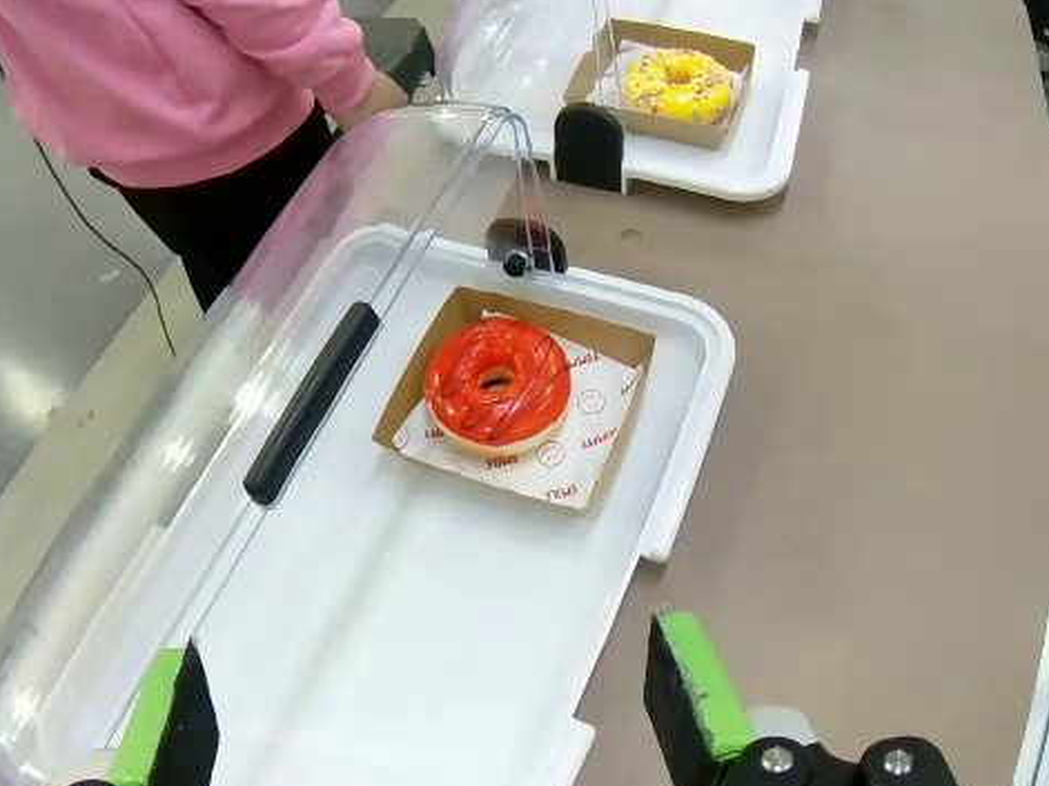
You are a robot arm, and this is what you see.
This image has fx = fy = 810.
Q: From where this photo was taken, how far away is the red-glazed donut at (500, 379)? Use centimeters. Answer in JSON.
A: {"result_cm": 52.6}
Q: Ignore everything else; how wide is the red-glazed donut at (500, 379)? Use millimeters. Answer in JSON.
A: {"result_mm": 90}
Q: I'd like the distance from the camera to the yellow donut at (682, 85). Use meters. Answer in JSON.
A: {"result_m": 0.607}
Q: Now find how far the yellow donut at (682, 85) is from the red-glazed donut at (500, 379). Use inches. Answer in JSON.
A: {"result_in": 12.2}
